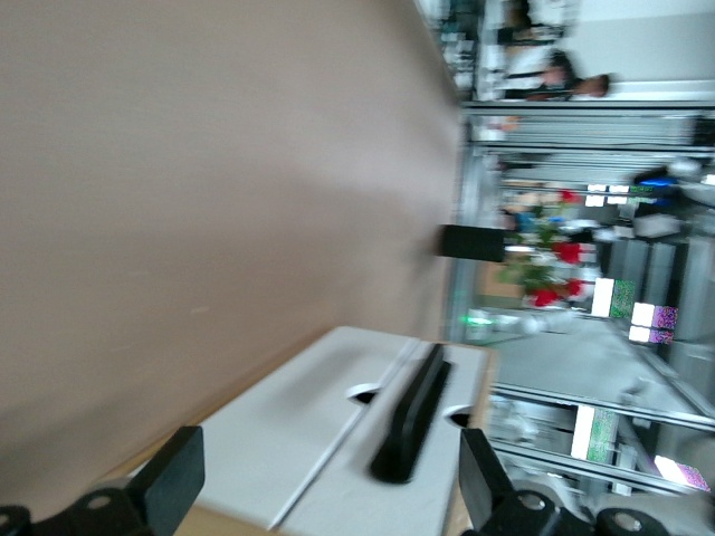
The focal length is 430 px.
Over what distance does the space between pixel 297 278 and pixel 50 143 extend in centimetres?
27.9

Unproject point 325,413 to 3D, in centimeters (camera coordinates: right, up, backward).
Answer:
(-2.8, -11.1, -34.0)

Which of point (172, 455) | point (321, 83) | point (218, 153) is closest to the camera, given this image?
point (172, 455)

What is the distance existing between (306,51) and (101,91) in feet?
0.81

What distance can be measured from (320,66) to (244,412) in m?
0.35

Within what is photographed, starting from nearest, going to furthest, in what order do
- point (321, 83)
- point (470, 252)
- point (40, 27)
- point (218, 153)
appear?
point (40, 27) < point (218, 153) < point (321, 83) < point (470, 252)

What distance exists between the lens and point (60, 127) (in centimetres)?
21.0

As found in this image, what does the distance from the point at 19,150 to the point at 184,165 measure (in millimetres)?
104

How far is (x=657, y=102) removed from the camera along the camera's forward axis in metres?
1.27

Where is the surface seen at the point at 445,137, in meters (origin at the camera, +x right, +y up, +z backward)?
(0.235, 0.377, -1.207)

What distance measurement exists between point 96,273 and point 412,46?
738mm

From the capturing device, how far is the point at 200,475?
0.483 ft

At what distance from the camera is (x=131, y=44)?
0.24 m

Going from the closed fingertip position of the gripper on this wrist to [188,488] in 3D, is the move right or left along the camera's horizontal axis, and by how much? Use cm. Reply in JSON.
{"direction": "left", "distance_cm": 4.4}

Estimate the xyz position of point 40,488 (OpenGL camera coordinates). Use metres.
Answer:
(-0.165, -0.111, -0.221)

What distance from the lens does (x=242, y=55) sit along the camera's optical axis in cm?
33.4

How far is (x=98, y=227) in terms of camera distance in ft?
0.77

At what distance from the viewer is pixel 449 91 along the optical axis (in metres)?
1.20

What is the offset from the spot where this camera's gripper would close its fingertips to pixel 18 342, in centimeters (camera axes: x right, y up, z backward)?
(-15.2, 2.9, -3.8)

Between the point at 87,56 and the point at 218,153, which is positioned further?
the point at 218,153

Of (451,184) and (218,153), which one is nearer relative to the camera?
(218,153)

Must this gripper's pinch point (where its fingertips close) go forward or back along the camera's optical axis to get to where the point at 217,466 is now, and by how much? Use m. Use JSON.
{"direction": "forward", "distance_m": 0.109}

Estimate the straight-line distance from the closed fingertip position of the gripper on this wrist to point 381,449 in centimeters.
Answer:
13.8

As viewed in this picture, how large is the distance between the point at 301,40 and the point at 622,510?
1.430 feet

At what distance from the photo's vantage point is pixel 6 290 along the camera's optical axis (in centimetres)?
19.5

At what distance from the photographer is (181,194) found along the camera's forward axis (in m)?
0.29

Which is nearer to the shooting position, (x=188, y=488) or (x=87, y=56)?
(x=188, y=488)
